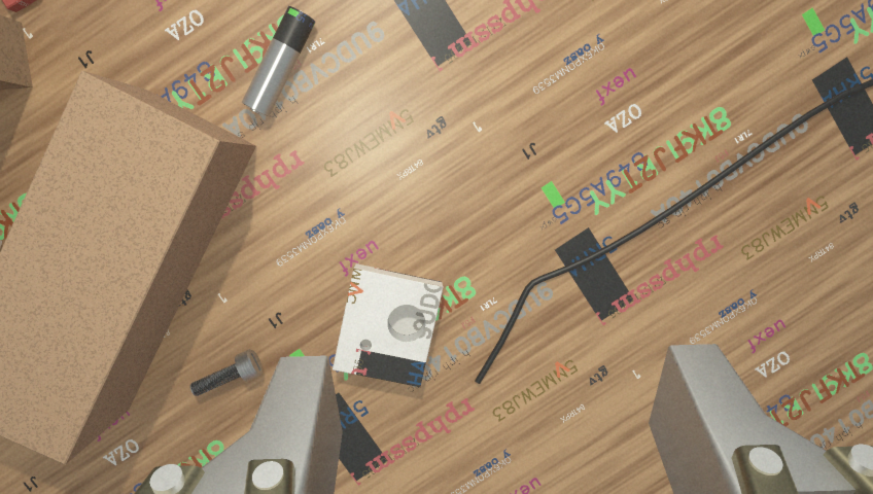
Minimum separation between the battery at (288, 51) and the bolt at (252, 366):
14.9 cm
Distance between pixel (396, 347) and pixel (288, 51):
19.3 cm
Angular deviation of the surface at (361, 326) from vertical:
90°
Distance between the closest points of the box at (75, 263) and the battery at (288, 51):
1.9 cm
